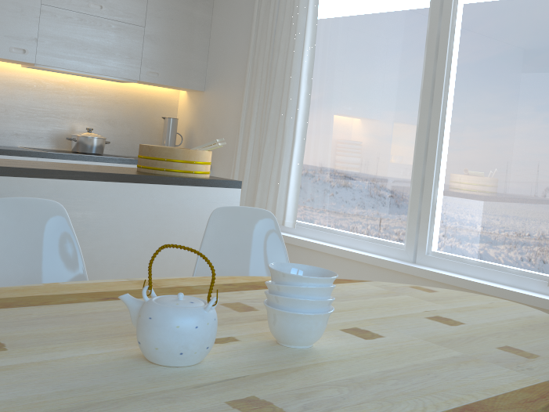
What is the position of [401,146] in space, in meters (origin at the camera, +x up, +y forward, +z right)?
(0.37, 4.24, 0.79)

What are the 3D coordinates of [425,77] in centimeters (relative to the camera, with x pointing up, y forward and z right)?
(77, 406, 90)

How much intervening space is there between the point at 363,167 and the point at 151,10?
2174mm

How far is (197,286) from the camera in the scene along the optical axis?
199 centimetres

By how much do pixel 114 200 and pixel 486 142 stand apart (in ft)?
6.59

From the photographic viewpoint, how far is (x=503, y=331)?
1776 millimetres

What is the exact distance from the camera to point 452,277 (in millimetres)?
3767

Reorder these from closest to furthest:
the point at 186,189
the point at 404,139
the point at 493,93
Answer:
1. the point at 186,189
2. the point at 493,93
3. the point at 404,139

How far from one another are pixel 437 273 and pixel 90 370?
2.90 m

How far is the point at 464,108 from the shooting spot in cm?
389

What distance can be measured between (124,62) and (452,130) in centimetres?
263

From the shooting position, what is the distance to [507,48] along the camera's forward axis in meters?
3.68

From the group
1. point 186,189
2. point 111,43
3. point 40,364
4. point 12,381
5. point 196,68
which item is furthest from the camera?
point 196,68

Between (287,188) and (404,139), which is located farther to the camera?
(287,188)

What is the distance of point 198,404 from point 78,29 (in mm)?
4419

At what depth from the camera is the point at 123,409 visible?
1063mm

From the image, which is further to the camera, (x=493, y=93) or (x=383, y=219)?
(x=383, y=219)

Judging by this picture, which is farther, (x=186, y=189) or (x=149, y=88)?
(x=149, y=88)

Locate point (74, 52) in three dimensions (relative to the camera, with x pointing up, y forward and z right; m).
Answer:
(1.11, 5.03, -1.44)

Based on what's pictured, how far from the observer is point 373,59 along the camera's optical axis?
4.44 metres

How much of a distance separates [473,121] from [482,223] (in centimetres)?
58

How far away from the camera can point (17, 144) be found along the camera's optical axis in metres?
5.26

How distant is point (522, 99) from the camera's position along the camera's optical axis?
3.60 m
